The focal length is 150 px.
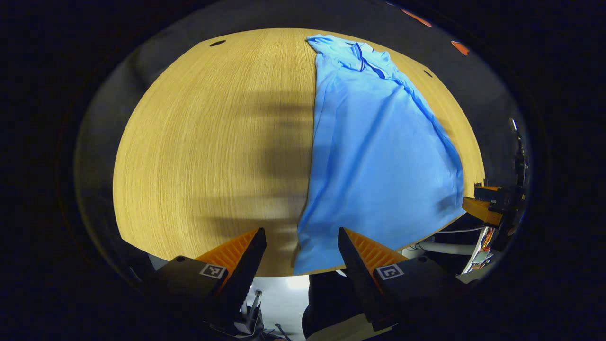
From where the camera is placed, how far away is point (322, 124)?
0.207 m

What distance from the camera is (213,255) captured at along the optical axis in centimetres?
8.2

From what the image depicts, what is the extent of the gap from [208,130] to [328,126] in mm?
175

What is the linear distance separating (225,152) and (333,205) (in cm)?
16.0

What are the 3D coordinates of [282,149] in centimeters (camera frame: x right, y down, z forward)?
(-2.6, -3.3, 19.3)

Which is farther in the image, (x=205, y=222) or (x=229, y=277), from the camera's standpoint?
(x=205, y=222)

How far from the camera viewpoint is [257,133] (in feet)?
0.625

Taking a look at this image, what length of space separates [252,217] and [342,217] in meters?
0.114

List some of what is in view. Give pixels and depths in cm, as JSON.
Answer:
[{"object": "shirt", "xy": [378, 161], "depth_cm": 20.9}, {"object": "bench", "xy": [203, 142], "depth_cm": 17.7}]

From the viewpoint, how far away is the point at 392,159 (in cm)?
21.4

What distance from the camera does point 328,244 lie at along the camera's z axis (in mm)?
175

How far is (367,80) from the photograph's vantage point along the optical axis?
0.242 m

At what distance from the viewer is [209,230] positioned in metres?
0.160

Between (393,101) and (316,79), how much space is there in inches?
6.39

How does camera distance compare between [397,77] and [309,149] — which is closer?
[309,149]

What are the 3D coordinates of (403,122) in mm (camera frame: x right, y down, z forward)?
(193, -108, 231)

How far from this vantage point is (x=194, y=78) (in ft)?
0.628

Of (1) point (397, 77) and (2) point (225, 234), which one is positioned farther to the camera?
(1) point (397, 77)
